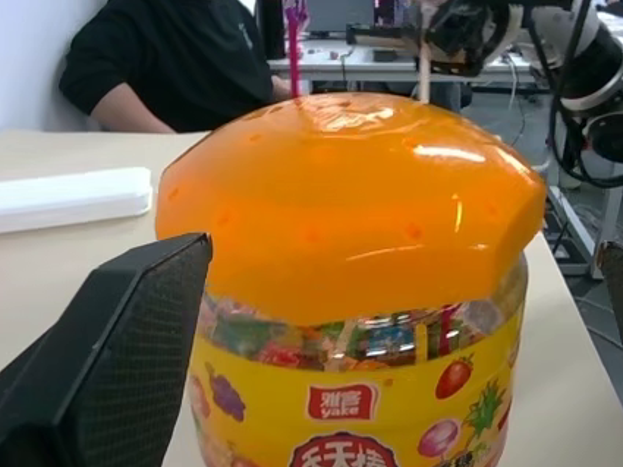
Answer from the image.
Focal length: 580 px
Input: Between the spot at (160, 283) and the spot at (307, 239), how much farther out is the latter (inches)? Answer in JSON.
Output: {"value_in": 3.1}
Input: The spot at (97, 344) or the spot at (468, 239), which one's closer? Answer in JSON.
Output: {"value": "spot at (97, 344)"}
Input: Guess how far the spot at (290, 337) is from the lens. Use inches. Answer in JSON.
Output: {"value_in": 6.6}
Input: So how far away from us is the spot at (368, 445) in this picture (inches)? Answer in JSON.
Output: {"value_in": 7.2}
